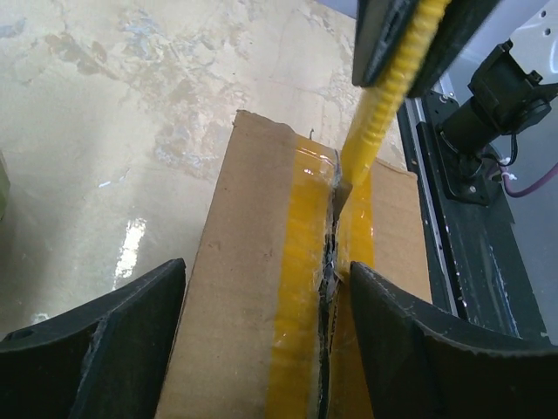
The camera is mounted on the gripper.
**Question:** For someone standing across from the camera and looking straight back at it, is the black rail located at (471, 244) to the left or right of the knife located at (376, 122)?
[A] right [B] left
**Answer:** [B]

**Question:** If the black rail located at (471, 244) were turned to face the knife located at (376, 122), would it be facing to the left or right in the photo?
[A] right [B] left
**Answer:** [B]

